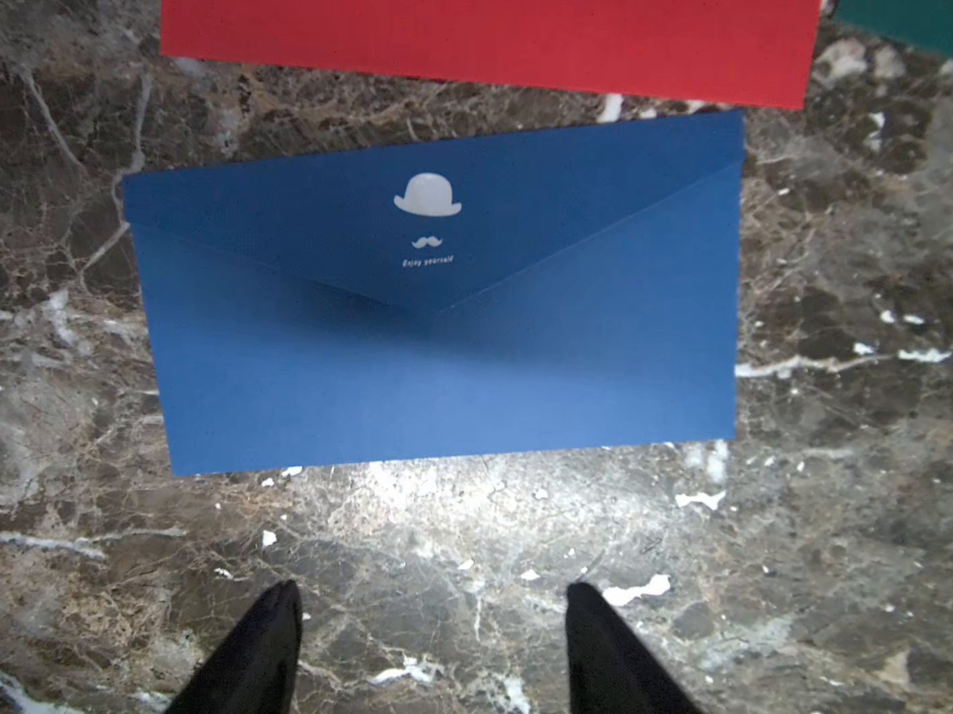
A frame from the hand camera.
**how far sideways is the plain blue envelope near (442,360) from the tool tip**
8 mm to the right

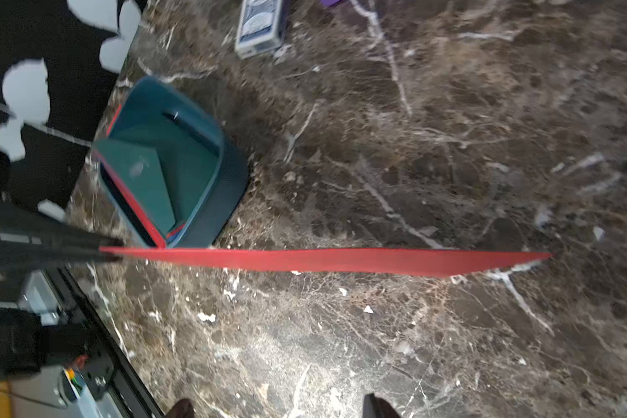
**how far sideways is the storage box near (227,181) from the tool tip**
59 mm to the left

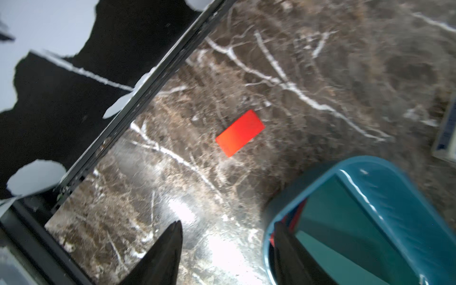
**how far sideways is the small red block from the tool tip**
20 mm to the right

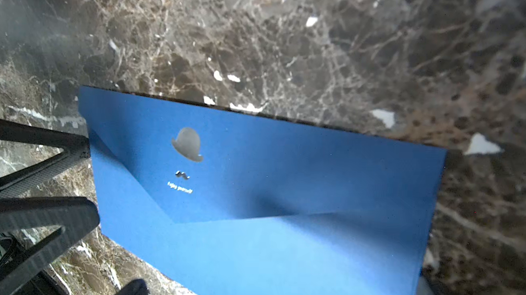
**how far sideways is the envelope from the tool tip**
3 mm to the left

